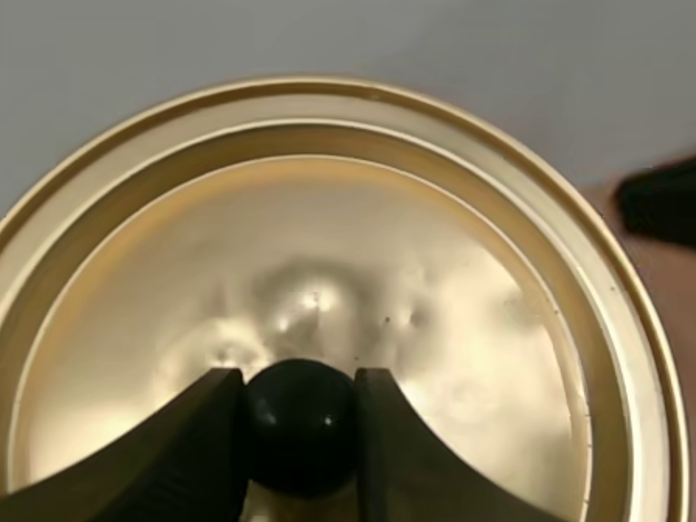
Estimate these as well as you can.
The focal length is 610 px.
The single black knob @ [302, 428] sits 4 inches from the camera.
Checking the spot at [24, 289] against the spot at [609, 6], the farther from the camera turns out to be the spot at [609, 6].
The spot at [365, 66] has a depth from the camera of 11 inches.
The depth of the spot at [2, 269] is 5 inches.
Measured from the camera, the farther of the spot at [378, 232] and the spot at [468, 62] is the spot at [468, 62].
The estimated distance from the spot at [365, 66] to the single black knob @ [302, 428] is 8 inches.
